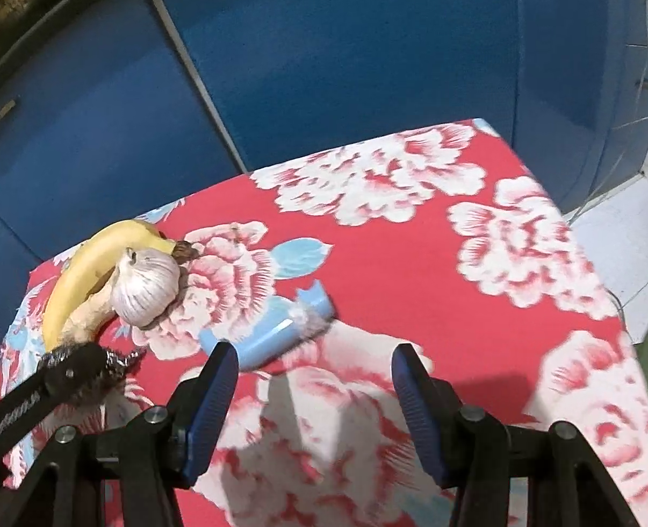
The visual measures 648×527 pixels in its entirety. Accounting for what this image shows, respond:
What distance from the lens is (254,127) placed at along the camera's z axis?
15.27 inches

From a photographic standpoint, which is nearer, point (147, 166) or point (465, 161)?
point (465, 161)

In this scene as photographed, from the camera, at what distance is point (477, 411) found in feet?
0.25

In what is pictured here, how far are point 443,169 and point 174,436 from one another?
222mm

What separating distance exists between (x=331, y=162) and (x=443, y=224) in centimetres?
11.0

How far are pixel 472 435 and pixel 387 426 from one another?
68 mm

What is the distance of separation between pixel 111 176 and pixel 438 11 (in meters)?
0.48

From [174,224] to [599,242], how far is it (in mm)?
993

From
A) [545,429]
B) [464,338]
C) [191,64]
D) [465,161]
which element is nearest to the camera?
[545,429]

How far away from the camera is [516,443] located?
2.66 inches

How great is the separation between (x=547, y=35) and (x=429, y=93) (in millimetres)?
267

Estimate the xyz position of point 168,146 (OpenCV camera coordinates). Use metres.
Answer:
(-0.197, -0.149, 0.368)

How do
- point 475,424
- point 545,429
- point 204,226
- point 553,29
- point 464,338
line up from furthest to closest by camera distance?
point 553,29 > point 204,226 > point 464,338 > point 545,429 > point 475,424

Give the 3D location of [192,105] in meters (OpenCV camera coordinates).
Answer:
(-0.156, -0.189, 0.341)

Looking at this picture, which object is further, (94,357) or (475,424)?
(94,357)

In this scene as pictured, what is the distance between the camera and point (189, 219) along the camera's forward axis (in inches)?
10.36

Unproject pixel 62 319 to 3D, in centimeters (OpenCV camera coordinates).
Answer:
(-21.2, 4.5, 20.4)

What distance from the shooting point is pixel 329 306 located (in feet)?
0.53

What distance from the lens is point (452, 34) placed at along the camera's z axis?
344 mm

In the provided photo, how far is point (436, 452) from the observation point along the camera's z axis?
0.07 meters

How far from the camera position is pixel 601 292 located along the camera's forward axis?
13.2 cm

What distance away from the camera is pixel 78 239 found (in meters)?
0.41

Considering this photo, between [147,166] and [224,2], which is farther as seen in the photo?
[147,166]
